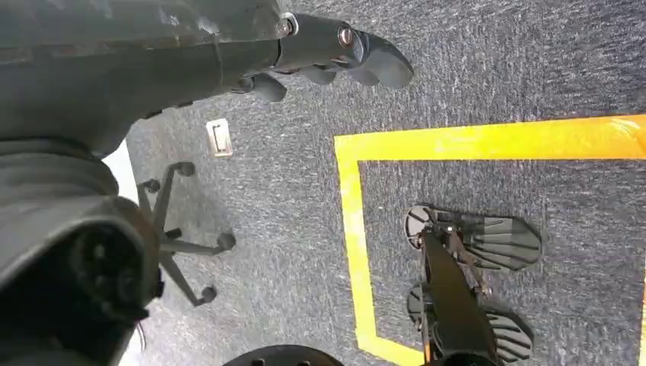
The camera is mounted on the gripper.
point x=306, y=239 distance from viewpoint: 82.6 centimetres
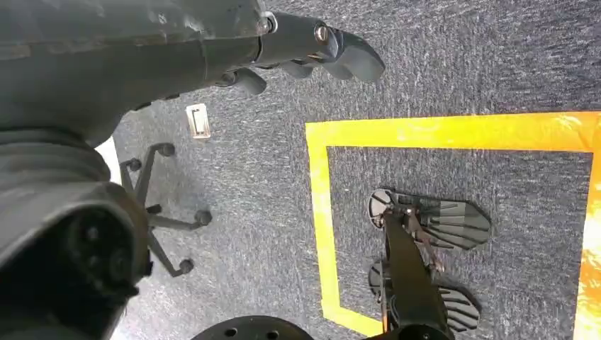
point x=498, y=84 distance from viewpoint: 46.2 centimetres
